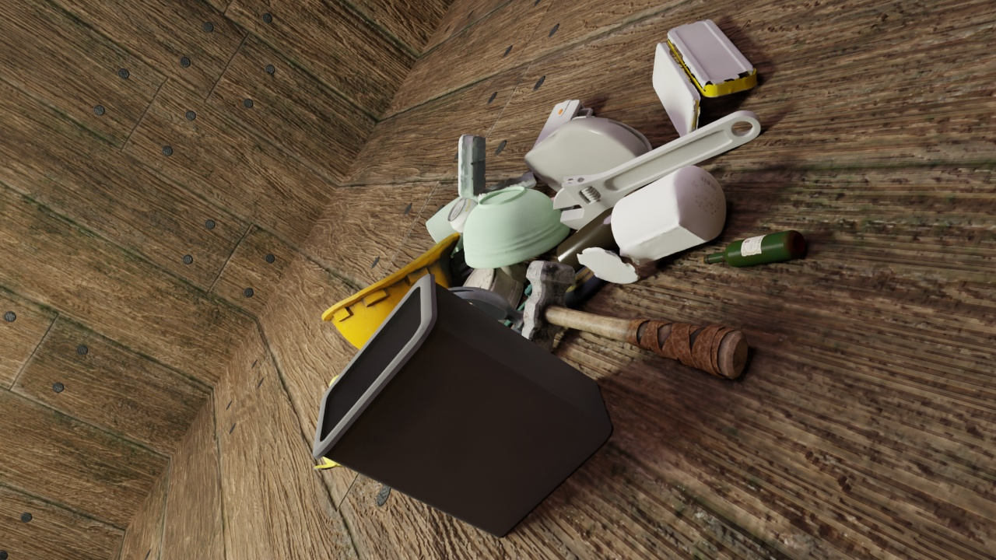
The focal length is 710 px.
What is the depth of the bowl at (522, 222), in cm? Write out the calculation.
Edge pixels: (463, 228), (569, 228)
Real size: about 14.4 cm
Size in the image = 569 - 463 = 106 px
Distance from the camera = focal length * real size / size in the image = 710 * 14.4 / 106 = 96.5 cm
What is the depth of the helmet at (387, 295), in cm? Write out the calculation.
Edge pixels: (333, 325), (460, 237)
Real size: about 24.5 cm
Size in the image = sqrt((460 - 333)^2 + (325 - 237)^2) = 155 px
Distance from the camera = focal length * real size / size in the image = 710 * 24.5 / 155 = 112.2 cm
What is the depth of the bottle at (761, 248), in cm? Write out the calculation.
Edge pixels: (704, 260), (805, 242)
Real size: about 9.2 cm
Size in the image = sqrt((805 - 704)^2 + (260 - 242)^2) = 103 px
Distance from the camera = focal length * real size / size in the image = 710 * 9.2 / 103 = 63.4 cm
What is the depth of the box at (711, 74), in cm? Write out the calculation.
Edge pixels: (659, 99), (734, 45)
Real size: about 11.5 cm
Size in the image = sqrt((734 - 659)^2 + (99 - 45)^2) = 92 px
Distance from the camera = focal length * real size / size in the image = 710 * 11.5 / 92 = 88.8 cm
